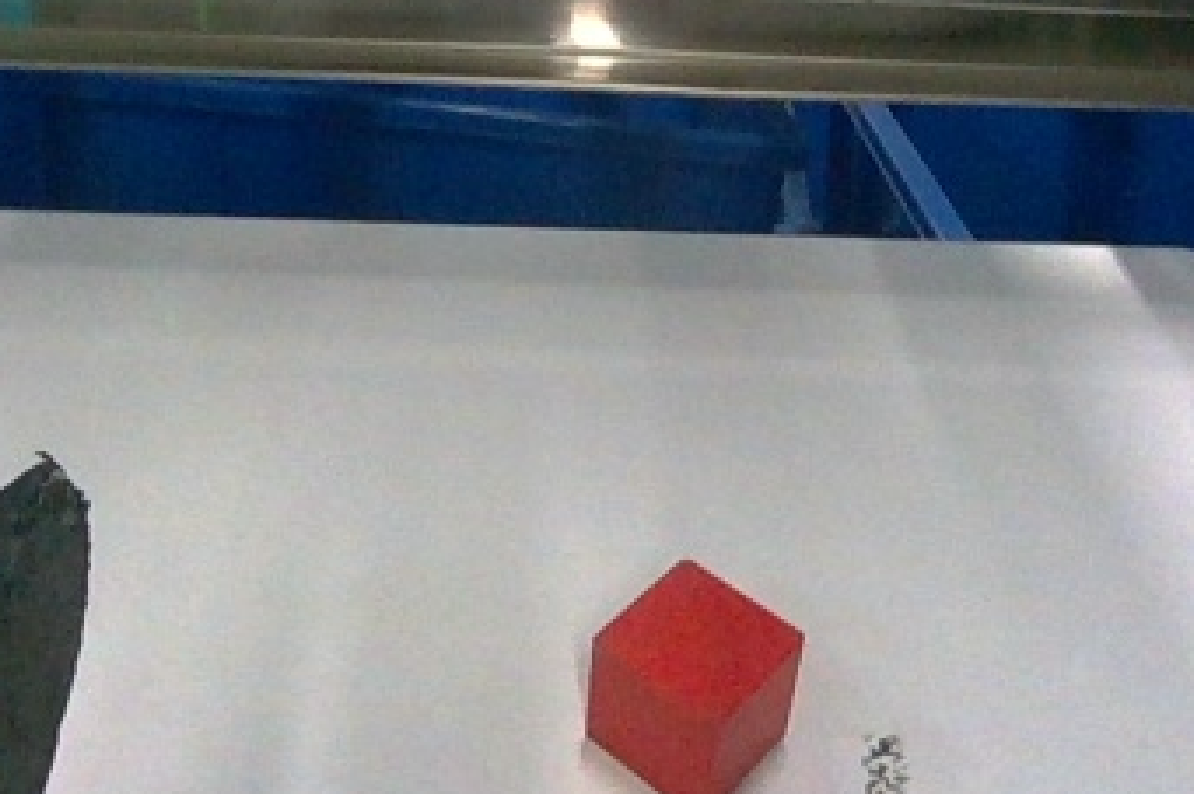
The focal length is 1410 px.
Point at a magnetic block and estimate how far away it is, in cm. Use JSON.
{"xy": [691, 687], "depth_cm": 30.8}
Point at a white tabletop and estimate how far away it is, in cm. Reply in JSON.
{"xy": [274, 390], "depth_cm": 45.2}
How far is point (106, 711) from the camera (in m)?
0.344
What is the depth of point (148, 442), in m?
0.428
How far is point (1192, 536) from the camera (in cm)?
40.8
